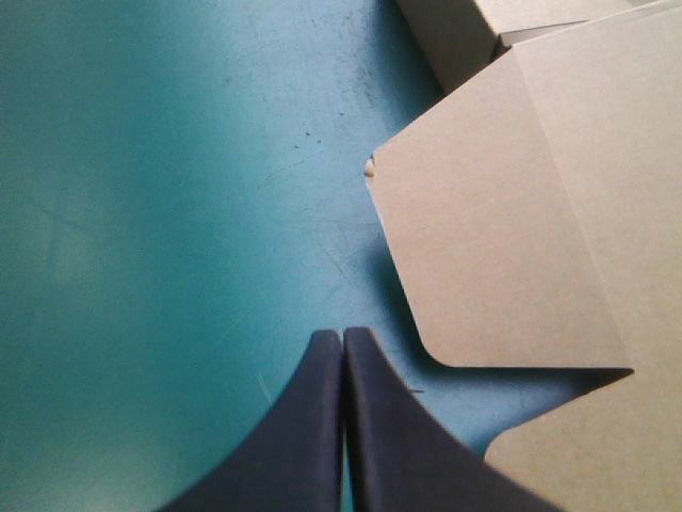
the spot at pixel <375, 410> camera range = 8 centimeters
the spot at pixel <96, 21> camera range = 43 centimeters
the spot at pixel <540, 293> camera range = 24 centimeters
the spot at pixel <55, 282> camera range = 33 centimeters
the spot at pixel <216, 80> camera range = 40 centimeters
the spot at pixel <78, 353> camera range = 31 centimeters
